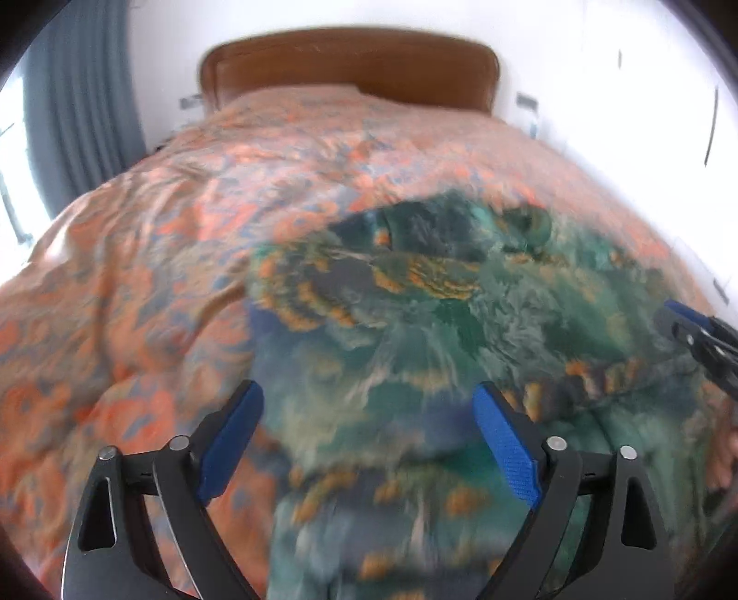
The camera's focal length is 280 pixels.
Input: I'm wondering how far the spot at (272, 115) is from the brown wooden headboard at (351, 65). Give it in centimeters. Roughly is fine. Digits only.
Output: 60
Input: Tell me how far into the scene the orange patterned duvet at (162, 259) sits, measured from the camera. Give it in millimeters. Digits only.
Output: 293
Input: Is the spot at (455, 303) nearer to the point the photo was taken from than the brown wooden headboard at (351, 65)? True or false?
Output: True.
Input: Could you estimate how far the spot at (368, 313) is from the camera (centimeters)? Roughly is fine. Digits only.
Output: 22
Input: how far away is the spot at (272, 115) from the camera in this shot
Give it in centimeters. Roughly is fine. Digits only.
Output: 94
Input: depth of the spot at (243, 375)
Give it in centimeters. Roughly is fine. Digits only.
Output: 20
